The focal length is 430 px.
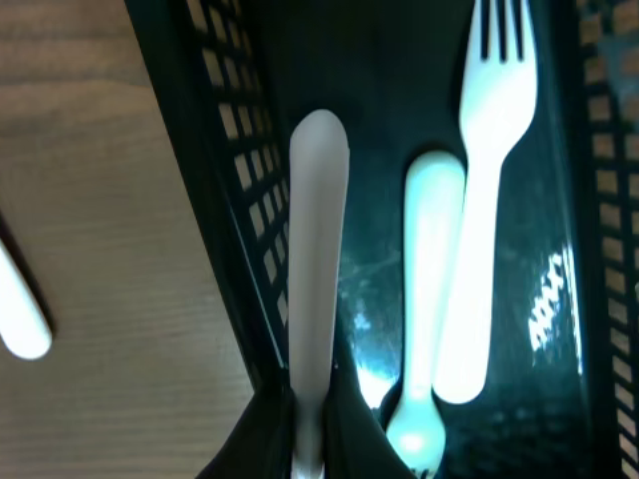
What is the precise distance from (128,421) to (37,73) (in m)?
0.159

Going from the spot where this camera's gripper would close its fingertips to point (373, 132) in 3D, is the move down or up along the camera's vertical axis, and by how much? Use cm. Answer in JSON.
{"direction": "up", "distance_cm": 7.5}

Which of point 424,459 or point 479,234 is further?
point 424,459

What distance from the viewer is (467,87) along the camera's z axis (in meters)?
0.155

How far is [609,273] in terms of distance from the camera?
0.167 metres

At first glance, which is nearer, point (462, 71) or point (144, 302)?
point (462, 71)

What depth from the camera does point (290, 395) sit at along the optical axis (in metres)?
0.082

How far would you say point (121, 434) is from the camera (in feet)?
0.674

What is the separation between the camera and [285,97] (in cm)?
16.2

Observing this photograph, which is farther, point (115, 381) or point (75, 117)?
point (115, 381)

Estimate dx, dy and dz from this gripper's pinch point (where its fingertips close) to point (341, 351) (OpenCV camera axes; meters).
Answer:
(0.014, 0.016, 0.096)

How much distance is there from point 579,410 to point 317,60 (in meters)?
0.187

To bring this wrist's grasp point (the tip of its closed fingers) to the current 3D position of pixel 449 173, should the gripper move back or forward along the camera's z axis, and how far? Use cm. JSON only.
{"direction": "forward", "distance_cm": 6.9}

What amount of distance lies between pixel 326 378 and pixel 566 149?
138 mm

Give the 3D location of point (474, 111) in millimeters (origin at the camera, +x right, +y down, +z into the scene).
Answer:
(55, -46, 156)

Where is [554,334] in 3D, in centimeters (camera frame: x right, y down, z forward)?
(9.9, 4.0, 18.6)

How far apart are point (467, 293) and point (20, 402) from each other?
0.701 feet

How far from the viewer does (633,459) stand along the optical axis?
184 millimetres

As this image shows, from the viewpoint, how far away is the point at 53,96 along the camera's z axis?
0.164 meters

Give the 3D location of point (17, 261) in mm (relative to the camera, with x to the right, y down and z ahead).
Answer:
(-132, 10, 182)

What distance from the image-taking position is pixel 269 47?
0.157 metres

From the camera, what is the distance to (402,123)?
0.538 feet

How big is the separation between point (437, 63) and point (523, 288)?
0.097 metres

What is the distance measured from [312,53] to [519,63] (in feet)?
0.238

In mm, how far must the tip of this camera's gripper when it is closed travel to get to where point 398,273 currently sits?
96
